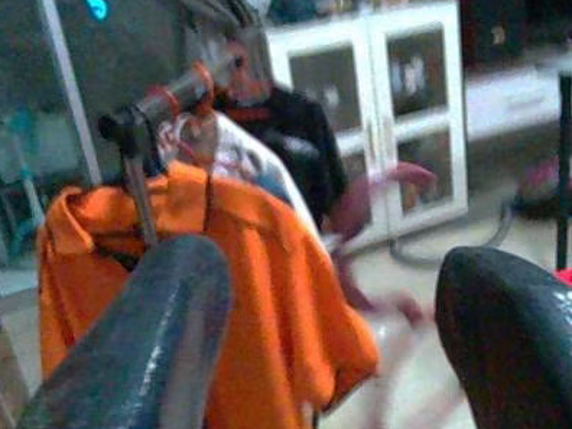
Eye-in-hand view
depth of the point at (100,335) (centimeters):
7
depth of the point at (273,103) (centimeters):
123
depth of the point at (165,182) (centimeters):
69
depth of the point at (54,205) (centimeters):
72
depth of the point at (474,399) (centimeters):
9
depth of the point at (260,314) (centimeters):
70
